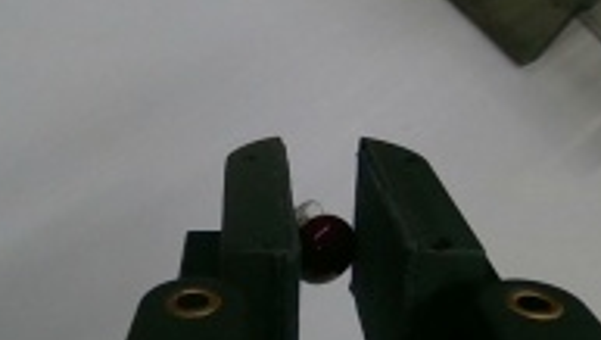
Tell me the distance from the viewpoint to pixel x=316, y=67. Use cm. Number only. 27.5
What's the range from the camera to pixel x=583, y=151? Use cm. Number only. 29.5
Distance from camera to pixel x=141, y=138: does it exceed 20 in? No.
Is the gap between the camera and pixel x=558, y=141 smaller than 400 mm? Yes.
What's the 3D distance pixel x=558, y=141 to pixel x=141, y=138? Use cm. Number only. 17.5
